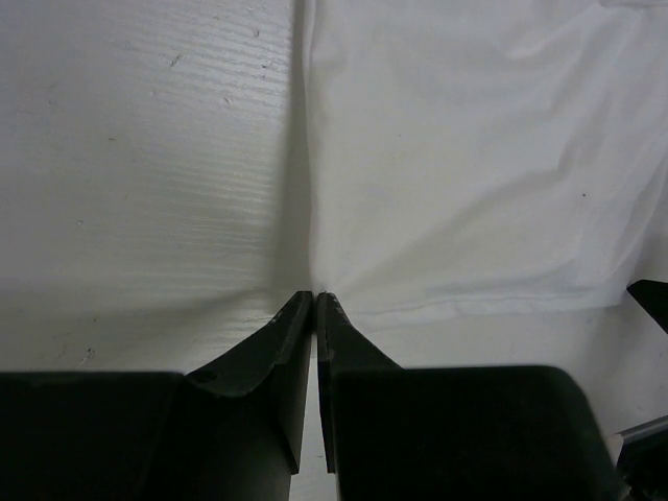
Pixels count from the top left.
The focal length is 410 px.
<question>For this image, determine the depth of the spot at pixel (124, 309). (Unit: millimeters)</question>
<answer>About 139 millimeters.</answer>
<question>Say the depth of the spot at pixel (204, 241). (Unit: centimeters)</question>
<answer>About 14.6 centimeters.</answer>
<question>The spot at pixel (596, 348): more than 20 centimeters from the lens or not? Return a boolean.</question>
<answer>True</answer>
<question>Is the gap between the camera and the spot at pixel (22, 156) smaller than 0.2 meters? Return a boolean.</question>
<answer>True</answer>
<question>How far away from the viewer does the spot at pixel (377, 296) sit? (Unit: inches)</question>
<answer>About 7.5 inches.</answer>
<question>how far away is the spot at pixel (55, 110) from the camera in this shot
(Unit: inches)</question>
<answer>About 4.6 inches.</answer>
